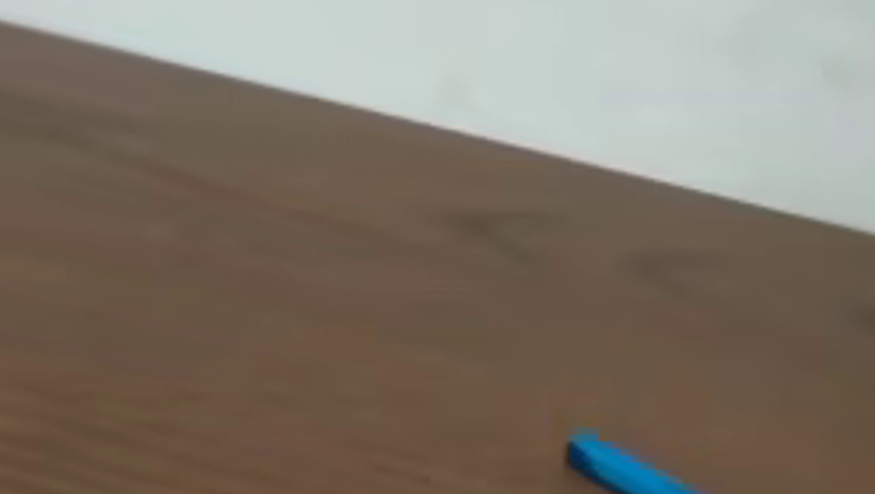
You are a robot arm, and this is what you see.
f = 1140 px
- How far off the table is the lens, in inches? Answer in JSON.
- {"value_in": 9.6}
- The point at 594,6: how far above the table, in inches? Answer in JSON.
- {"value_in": 3.3}
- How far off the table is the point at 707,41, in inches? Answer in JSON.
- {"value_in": 3.2}
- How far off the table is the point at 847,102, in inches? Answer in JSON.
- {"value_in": 2.7}
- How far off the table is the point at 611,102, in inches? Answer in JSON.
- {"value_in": 1.5}
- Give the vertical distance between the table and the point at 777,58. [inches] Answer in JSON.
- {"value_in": 3.2}
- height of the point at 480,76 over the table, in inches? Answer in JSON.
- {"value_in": 1.3}
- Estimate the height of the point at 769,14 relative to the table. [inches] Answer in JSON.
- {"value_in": 4.0}
